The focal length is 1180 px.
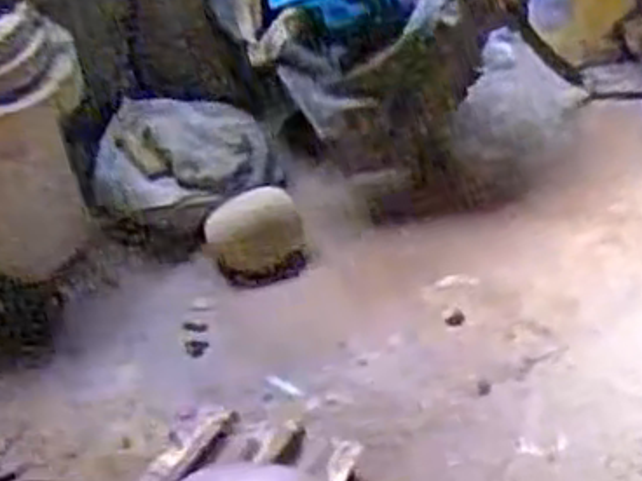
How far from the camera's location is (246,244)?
134.8 centimetres

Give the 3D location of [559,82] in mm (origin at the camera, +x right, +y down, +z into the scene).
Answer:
(329, -218, 1631)

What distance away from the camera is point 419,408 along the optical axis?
1188 mm

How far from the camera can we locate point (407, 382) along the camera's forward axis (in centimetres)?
121.1

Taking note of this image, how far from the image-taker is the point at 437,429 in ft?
3.83

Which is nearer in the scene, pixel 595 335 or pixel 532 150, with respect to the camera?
pixel 595 335

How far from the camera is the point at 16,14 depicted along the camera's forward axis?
1.24 meters

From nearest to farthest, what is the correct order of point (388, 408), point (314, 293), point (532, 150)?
point (388, 408)
point (314, 293)
point (532, 150)

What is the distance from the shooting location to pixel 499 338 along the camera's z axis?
48.65 inches

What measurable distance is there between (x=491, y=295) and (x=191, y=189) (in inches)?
14.01

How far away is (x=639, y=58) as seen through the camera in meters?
1.67

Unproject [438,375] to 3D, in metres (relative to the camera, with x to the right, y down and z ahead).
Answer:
(0.122, 0.140, 1.217)

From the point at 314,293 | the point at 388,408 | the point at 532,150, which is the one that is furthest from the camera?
the point at 532,150

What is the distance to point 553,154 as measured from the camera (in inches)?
61.39

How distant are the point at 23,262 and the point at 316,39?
0.40 metres

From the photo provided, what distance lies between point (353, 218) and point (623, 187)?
35.1 cm

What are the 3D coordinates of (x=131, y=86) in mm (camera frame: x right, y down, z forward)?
(-228, -186, 1472)

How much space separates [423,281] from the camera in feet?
4.31

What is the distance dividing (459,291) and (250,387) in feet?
0.85

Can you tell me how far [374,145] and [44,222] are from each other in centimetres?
38.1

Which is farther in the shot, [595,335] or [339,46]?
[339,46]

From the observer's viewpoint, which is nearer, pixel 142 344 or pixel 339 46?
pixel 142 344

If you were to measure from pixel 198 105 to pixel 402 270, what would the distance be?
31.7cm
